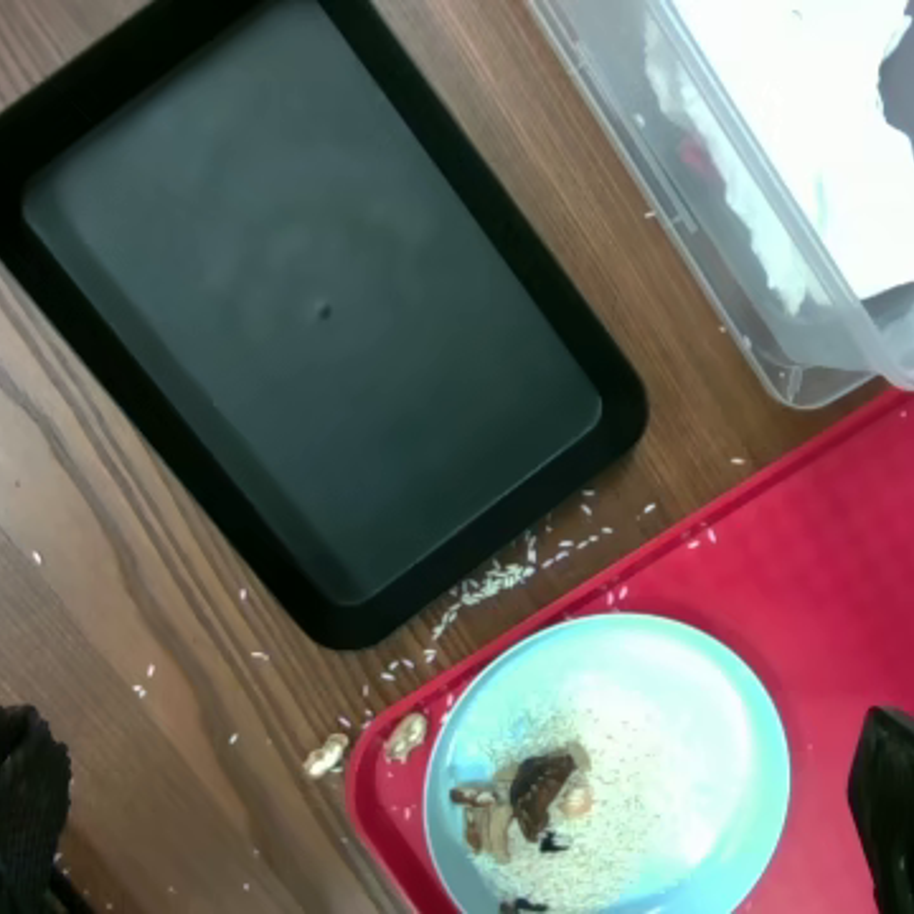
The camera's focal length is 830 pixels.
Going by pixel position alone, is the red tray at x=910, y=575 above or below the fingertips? In the 2D image, the red tray at x=910, y=575 is above the fingertips.
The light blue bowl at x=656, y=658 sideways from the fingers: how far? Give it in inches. 4.0 inches to the right, more or less.
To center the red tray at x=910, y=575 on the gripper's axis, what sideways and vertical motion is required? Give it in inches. You'd move 9.4 inches to the right and 6.8 inches down.
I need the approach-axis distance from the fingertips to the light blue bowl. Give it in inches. That'd be 10.3 inches.
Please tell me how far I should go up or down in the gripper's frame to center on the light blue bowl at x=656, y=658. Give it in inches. Move the gripper 8.0 inches down.
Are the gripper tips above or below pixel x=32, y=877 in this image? The gripper tips appear above pixel x=32, y=877 in the image.
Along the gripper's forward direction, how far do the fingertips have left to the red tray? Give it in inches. 11.5 inches from the fingertips.
